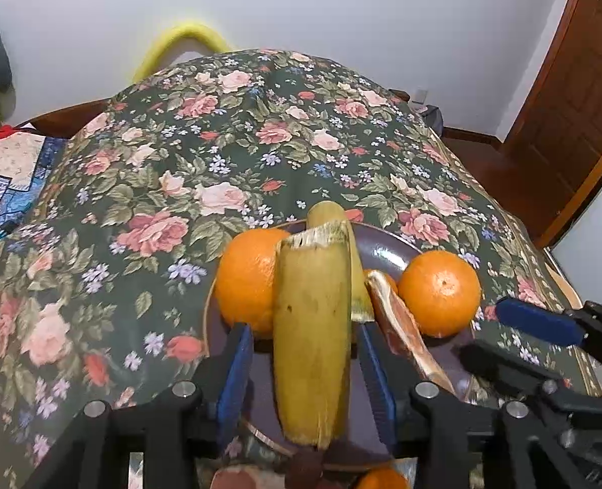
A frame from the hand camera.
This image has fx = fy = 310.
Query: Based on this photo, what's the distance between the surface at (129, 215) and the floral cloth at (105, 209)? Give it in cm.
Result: The 3D distance between the surface at (129, 215) and the floral cloth at (105, 209) comes to 2.4 cm.
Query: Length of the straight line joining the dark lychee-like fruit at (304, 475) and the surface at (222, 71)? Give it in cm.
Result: The distance from the dark lychee-like fruit at (304, 475) to the surface at (222, 71) is 55.1 cm.
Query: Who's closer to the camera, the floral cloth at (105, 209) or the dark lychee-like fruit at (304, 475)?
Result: Checking the floral cloth at (105, 209) against the dark lychee-like fruit at (304, 475), the one with less depth is the dark lychee-like fruit.
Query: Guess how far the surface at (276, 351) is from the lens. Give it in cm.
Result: The image puts the surface at (276, 351) at a depth of 14.3 cm.
